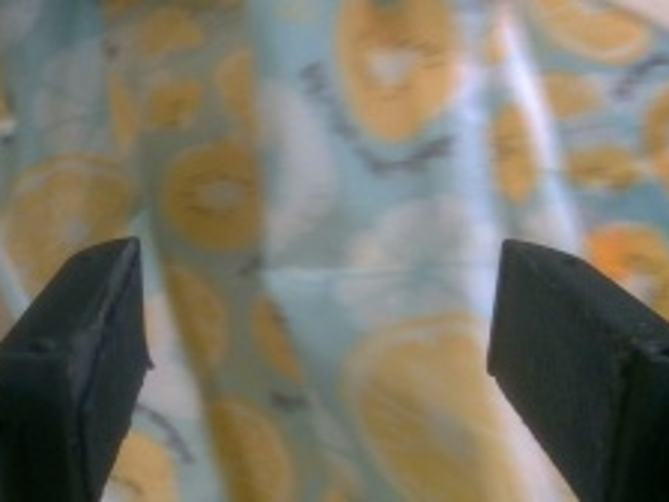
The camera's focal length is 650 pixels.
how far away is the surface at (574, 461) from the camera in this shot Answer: About 8.6 centimeters.
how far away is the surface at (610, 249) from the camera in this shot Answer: About 27.2 centimeters.
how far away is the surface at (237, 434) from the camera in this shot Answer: About 23.2 centimeters.
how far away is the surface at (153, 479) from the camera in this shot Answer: About 22.3 centimeters.
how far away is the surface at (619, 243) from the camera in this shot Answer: About 27.3 centimeters.
